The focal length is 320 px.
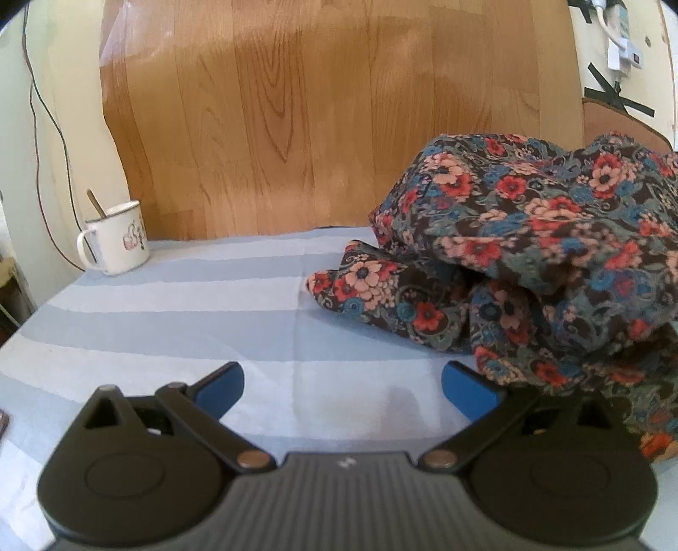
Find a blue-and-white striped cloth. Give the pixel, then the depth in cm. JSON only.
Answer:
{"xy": [170, 322], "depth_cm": 26.3}

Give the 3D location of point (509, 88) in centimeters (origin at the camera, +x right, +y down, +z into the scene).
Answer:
(27.0, -32.8, 38.9)

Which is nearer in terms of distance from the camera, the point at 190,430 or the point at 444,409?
the point at 190,430

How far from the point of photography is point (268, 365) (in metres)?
0.216

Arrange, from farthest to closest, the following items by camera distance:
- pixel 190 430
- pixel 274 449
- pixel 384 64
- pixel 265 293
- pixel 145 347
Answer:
pixel 384 64
pixel 265 293
pixel 145 347
pixel 274 449
pixel 190 430

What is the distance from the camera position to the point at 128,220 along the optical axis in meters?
0.345

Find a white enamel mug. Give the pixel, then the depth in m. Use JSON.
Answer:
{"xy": [117, 239], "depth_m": 0.344}

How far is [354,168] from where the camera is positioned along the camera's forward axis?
46.2 cm

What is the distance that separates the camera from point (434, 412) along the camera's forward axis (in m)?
0.174

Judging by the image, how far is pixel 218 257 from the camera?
39.0 centimetres

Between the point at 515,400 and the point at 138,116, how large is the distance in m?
0.597

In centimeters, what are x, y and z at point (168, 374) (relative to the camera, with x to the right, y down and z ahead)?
(-13.3, 6.5, 20.5)

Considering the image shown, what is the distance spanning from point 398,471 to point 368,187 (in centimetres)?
46.8

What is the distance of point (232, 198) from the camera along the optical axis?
0.474 meters

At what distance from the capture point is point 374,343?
0.231m

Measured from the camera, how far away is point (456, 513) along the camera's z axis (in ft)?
0.137

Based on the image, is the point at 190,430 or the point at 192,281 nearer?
the point at 190,430

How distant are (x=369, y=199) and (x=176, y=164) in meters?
0.327

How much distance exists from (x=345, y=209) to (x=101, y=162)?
470mm

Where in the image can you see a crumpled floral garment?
(530, 254)
